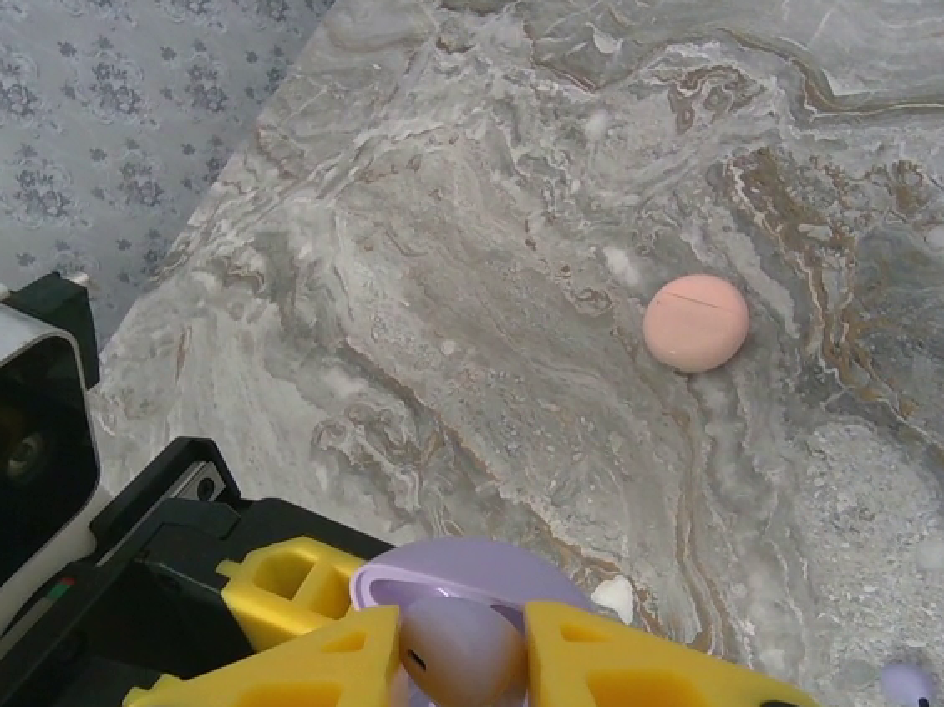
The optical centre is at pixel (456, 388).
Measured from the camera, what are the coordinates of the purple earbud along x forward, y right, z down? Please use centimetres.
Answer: (8.3, 0.0, 3.3)
